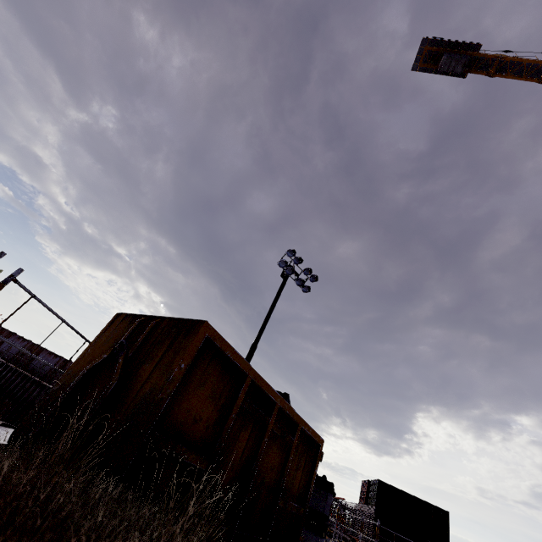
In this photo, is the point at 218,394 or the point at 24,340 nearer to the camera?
the point at 218,394

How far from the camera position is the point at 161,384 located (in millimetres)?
2391

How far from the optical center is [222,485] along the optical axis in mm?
2920

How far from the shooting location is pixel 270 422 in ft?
11.7

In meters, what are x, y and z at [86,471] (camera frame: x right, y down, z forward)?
(-1.41, 1.54, 2.08)

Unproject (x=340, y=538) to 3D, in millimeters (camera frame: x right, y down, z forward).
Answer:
(4971, 19010, 19281)

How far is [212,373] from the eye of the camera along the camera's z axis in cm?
288

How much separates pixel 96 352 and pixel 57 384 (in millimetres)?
526

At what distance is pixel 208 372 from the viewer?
2.84 meters

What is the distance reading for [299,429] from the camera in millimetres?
4156

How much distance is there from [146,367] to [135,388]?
8.2 inches

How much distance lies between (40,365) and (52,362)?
1.02 metres

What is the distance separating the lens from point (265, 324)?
14.6 m

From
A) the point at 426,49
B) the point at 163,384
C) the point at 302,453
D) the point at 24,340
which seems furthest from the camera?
the point at 426,49

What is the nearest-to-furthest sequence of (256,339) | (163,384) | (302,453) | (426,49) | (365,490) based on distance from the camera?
1. (163,384)
2. (302,453)
3. (256,339)
4. (365,490)
5. (426,49)

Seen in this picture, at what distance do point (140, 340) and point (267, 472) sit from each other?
242cm

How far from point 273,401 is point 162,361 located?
181cm

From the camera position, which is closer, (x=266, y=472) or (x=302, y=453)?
(x=266, y=472)

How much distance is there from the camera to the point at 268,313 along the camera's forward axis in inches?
591

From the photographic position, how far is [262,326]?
14531 mm

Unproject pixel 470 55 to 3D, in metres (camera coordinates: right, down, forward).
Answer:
(23.76, -25.67, 32.28)

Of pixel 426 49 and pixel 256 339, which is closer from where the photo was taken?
pixel 256 339

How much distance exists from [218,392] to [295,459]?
7.11 feet
